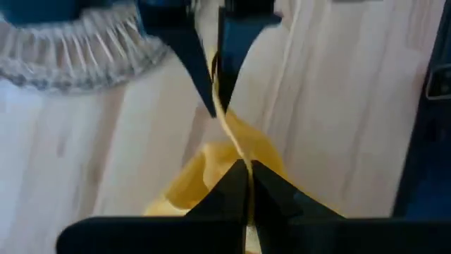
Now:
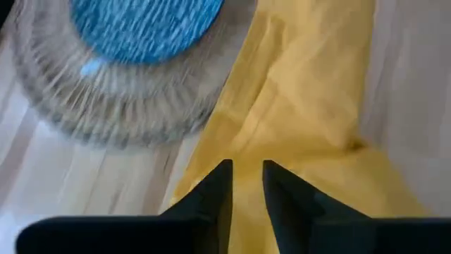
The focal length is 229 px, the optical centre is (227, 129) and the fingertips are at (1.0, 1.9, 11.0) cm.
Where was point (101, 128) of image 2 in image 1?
[36, 75]
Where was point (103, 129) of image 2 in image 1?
[38, 77]
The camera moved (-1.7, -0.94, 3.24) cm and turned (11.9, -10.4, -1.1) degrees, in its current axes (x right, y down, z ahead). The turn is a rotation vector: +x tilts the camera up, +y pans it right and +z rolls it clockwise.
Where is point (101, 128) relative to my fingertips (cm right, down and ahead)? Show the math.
In image 1: (36, 75)
Lens distortion: small
Without the rotation = (36, 75) rotated by (-11.9, 10.4, 1.1) degrees = (102, 124)
Shift in y = 124 - 128 = -4 px, too small to triangulate
Depth by eye ≈ 28.4 cm
Right of the camera = (x - centre x) * depth / focal length = (101 - 227) * 28.4 / 229 = -15.6 cm
Down from the camera = (y - centre y) * depth / focal length = (128 - 129) * 28.4 / 229 = -0.1 cm
Offset = (right, down, depth) - fingertips = (-15.6, -0.1, 28.4) - (1.0, 1.9, 11.0) = (-16.6, -2.0, 17.4) cm
Would closing now pinch that exact spot? no
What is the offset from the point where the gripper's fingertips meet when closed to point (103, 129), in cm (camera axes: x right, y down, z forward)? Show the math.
In image 1: (38, 77)
Lens distortion: small
Without the rotation = (38, 77) rotated by (-11.9, 10.4, 1.1) degrees = (103, 126)
Shift in y = 126 - 129 = -3 px, too small to triangulate
Depth by eye ≈ 28.2 cm
Right of the camera ≈ -15.5 cm
Down from the camera ≈ 0.0 cm
Offset = (right, down, depth) - fingertips = (-15.5, 0.0, 28.2) - (1.0, 1.9, 11.0) = (-16.5, -1.9, 17.2) cm
Would closing now pinch that exact spot? no
